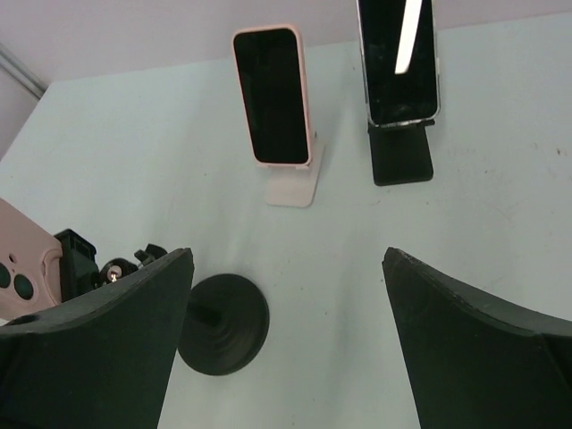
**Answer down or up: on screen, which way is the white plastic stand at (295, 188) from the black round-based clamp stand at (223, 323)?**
up

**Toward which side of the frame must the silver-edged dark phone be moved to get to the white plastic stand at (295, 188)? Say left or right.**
left

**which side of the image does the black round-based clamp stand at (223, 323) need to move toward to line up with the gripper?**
right

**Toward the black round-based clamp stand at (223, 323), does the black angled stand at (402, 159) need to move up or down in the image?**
down

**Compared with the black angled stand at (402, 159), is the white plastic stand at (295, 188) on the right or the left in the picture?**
left

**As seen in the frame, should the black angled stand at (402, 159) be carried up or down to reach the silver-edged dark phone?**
up

